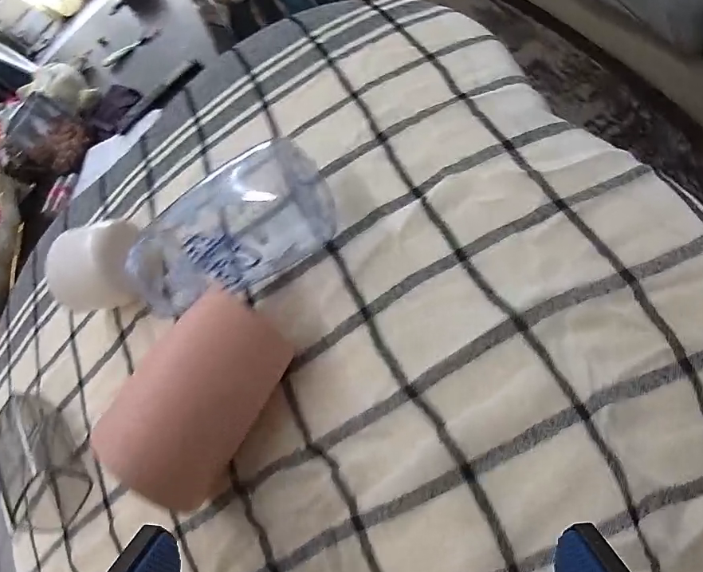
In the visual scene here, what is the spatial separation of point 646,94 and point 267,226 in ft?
2.946

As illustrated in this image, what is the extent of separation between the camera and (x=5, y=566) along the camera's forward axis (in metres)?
1.069

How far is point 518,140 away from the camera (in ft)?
0.878

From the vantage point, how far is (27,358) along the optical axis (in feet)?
1.352

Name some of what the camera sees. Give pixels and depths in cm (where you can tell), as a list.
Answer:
- white cup (89, 265): 31.3 cm
- pink cup (193, 404): 22.2 cm
- clear plastic cup (241, 237)
- clear glass (41, 460)

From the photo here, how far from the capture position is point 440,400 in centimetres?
22.6

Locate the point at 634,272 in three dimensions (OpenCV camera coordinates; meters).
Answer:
(0.135, -0.013, 0.210)

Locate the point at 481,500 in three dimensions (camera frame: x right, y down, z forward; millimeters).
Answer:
(58, 94, 198)

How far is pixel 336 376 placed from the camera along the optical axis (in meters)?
0.256

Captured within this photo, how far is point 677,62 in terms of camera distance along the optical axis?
51.1 cm

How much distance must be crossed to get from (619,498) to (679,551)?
0.038 metres

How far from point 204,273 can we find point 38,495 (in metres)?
0.271

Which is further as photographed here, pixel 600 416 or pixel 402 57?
pixel 402 57

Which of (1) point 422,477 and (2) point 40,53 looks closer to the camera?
(1) point 422,477

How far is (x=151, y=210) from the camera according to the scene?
39.2cm

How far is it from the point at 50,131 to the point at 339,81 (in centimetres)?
60.2

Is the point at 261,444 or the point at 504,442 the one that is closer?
the point at 504,442

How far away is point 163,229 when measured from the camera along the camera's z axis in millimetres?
264
